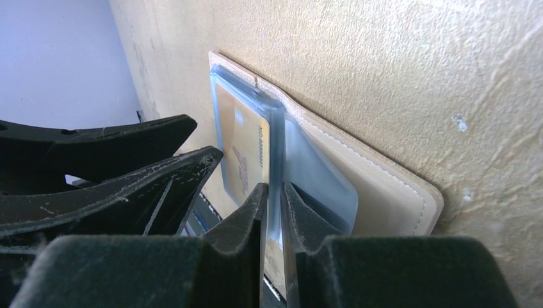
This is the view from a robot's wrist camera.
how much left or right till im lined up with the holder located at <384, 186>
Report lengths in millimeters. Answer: 38 millimeters to the right.
